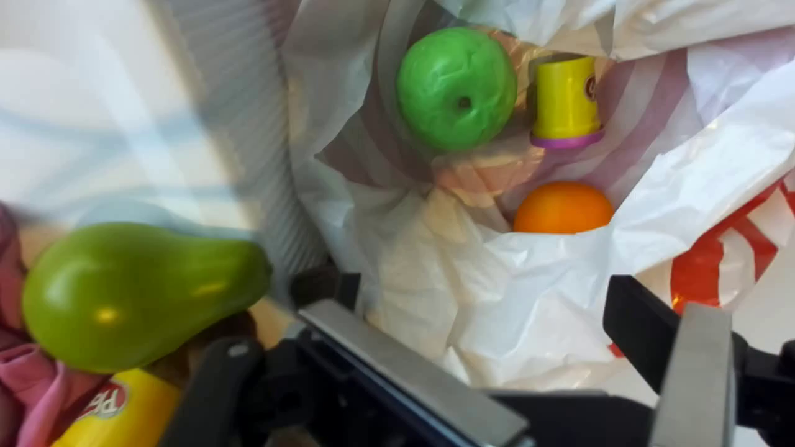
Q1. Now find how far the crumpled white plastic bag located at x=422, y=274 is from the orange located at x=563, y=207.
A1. 134 mm

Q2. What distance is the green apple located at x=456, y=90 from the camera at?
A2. 273 mm

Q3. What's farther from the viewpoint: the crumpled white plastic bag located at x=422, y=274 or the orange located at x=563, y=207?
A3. the orange

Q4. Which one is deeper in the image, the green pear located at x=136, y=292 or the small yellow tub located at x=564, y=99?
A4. the small yellow tub

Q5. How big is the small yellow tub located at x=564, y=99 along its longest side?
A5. 59 mm

